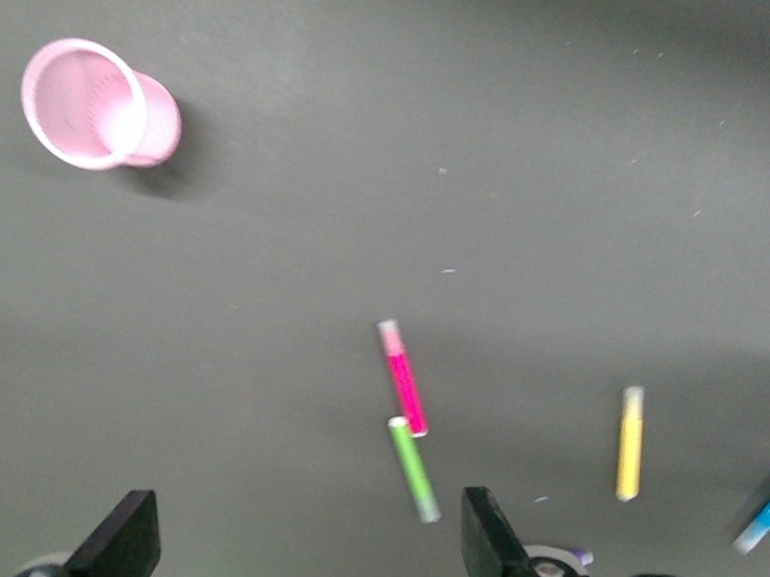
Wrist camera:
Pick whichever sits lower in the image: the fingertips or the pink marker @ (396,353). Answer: the fingertips
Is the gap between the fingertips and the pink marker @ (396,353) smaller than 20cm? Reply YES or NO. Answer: NO
